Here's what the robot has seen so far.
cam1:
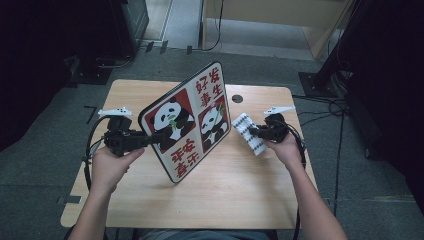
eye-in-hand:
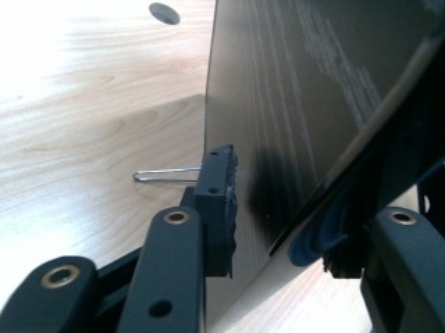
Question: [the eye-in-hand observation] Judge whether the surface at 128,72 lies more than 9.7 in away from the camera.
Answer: Yes.

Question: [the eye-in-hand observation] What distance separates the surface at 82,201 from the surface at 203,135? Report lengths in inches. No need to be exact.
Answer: 6

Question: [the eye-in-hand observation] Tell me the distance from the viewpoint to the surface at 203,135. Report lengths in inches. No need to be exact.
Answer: 15

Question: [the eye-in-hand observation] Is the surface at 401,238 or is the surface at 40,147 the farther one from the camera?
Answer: surface at 40,147

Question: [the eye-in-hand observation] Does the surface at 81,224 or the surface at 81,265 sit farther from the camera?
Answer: surface at 81,224

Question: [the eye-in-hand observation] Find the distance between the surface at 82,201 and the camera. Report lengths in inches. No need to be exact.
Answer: 11

